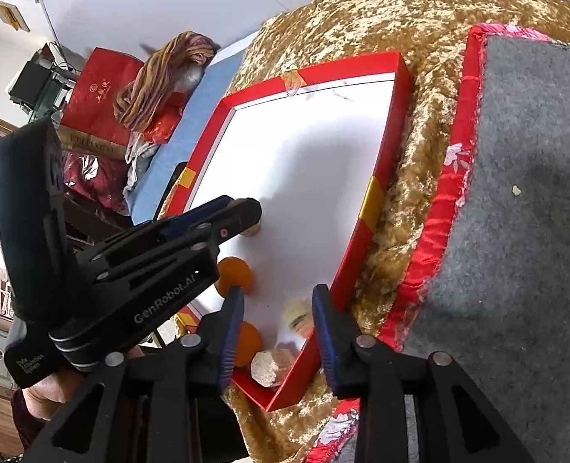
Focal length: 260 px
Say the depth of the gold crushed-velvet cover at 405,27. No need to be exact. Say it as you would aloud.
seventeen centimetres

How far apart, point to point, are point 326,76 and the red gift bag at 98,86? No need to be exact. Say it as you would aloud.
seventy-five centimetres

